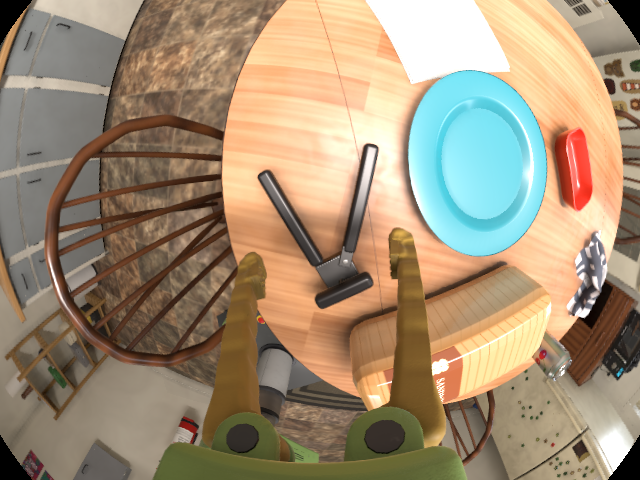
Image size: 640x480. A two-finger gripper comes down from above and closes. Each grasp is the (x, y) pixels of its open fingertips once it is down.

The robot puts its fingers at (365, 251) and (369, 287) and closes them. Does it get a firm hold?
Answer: Yes

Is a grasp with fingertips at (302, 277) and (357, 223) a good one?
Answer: No

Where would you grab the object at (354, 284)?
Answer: [[308, 291], [377, 267]]

